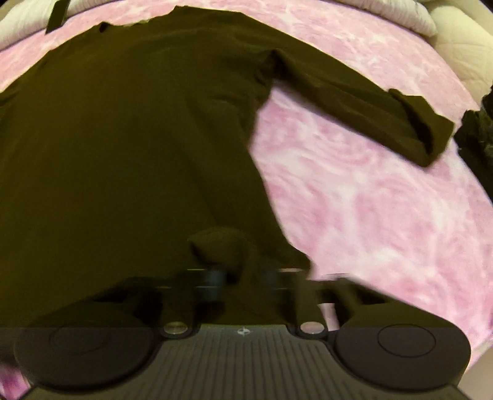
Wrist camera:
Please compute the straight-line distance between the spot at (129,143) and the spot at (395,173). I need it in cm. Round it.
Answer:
27
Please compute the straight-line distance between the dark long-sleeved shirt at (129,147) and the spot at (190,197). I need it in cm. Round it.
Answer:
7
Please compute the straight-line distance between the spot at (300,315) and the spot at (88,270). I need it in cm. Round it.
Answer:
15
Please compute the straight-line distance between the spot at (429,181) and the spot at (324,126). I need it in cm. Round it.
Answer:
16
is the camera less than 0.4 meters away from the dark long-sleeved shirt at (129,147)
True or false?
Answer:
True.
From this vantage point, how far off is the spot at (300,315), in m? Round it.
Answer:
0.06
